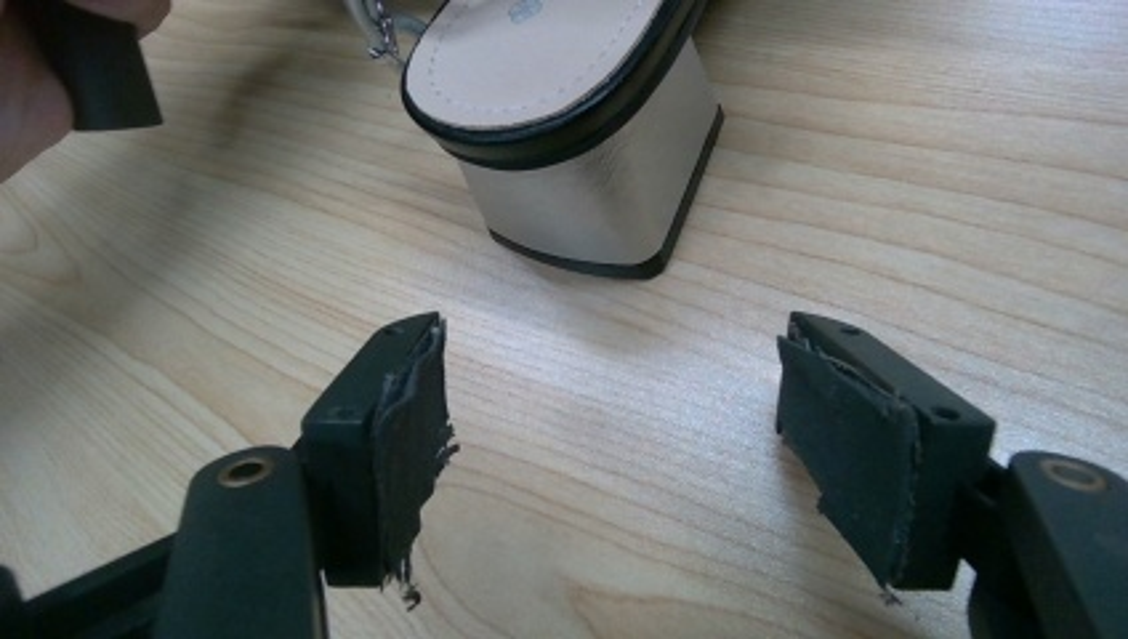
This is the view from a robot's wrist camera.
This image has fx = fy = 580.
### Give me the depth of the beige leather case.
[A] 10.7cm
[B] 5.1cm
[A] 10.7cm

